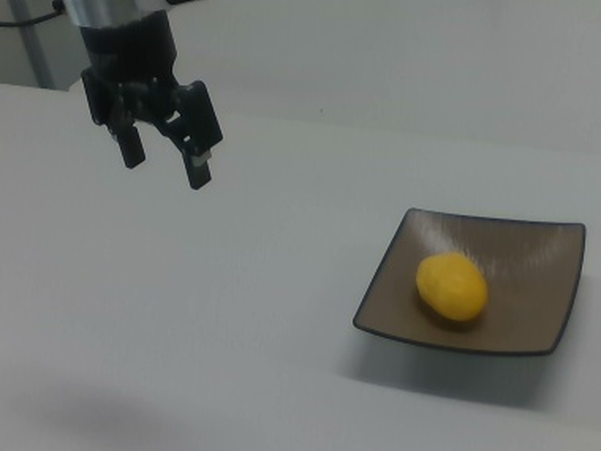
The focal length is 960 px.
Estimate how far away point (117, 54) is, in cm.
80.5
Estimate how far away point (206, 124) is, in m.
0.841
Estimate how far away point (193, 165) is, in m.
0.861
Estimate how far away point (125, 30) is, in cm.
80.3
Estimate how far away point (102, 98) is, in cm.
90.5
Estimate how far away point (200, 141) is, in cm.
82.7
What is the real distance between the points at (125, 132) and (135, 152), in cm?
2.5
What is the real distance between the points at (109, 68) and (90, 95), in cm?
9.7
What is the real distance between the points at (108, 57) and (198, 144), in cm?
10.6
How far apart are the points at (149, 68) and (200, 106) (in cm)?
5.4
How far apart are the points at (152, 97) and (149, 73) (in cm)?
2.8
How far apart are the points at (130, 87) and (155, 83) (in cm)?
3.7
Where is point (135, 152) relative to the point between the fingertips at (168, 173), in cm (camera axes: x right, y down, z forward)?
-3.5, -2.0, 2.1
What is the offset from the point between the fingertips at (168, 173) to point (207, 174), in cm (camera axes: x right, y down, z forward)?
4.1, 0.1, -3.8
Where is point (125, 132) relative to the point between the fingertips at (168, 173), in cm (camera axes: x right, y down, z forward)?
-4.2, -3.9, 0.7
